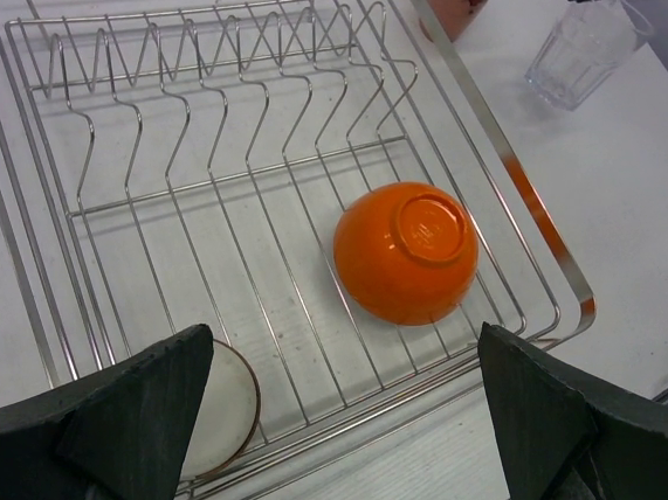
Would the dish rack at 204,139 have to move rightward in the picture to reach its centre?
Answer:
yes
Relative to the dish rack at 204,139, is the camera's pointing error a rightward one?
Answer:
yes
